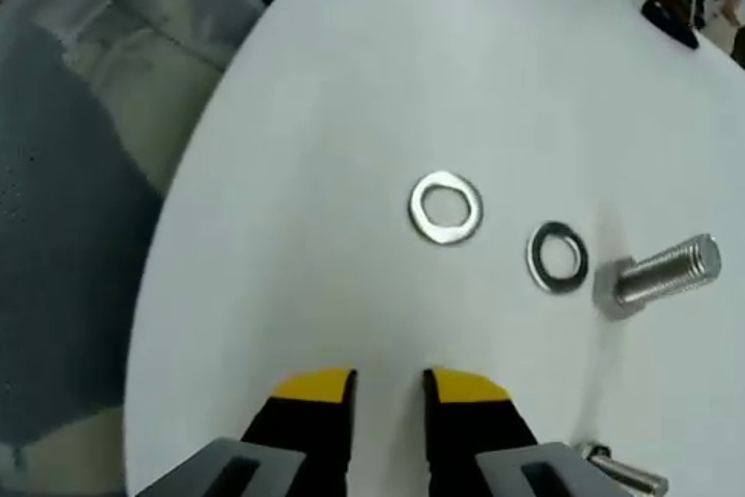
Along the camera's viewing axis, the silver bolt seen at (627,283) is 115 mm out.
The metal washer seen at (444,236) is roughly 35 mm across.
